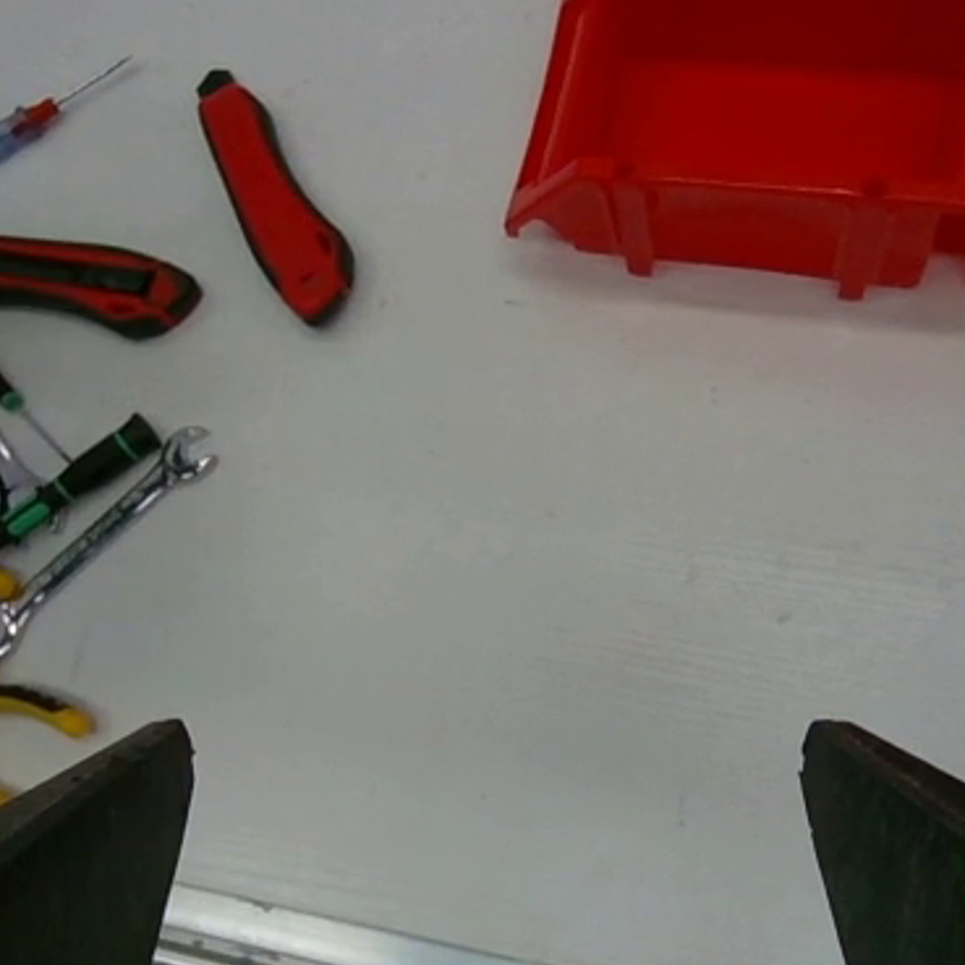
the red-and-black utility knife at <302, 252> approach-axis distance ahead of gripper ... 33.7 centimetres
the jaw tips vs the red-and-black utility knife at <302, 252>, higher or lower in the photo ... lower
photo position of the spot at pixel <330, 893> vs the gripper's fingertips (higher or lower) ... lower
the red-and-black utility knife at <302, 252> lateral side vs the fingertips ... left
